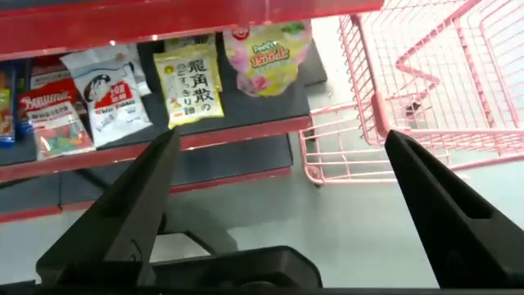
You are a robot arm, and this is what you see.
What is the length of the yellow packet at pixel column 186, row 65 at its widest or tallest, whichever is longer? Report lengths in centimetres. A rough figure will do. About 18 centimetres, I think.
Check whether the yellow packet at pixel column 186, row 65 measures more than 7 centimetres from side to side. yes
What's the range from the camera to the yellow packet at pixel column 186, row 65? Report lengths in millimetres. Estimated at 637 millimetres.
